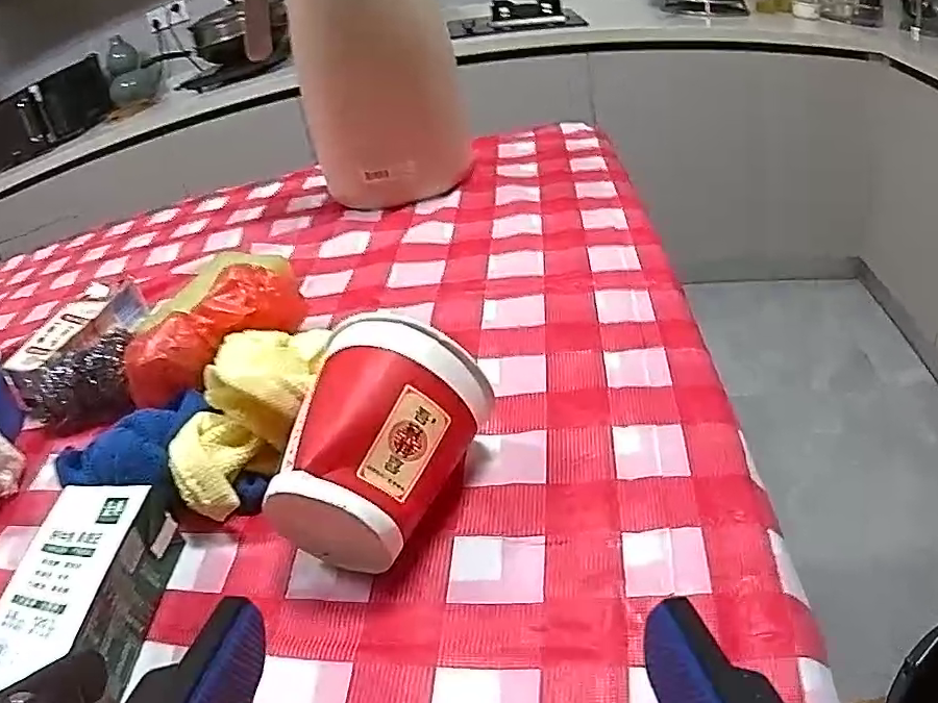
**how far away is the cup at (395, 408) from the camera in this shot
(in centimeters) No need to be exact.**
approximately 22 centimeters

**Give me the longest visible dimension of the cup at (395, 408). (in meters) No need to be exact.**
approximately 0.10 meters

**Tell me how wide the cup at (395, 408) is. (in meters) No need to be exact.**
approximately 0.06 meters

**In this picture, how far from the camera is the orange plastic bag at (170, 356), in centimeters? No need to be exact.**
approximately 29 centimeters

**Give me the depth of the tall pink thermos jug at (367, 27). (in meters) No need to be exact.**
approximately 0.39 meters

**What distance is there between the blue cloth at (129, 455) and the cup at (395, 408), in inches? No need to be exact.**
approximately 5 inches

